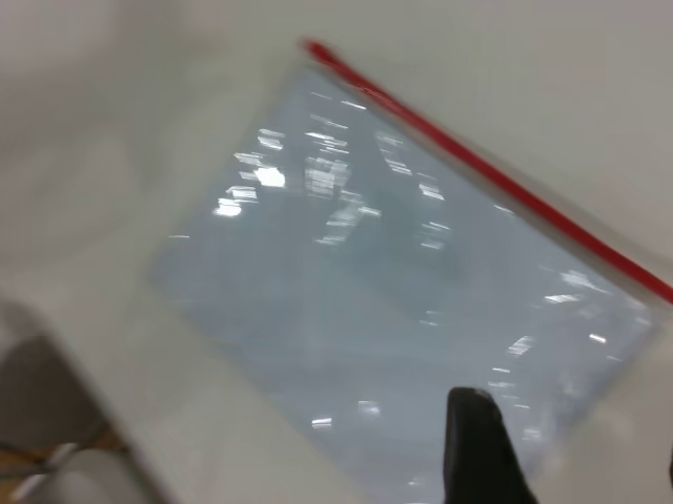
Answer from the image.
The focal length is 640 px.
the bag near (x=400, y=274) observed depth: 44.5 cm
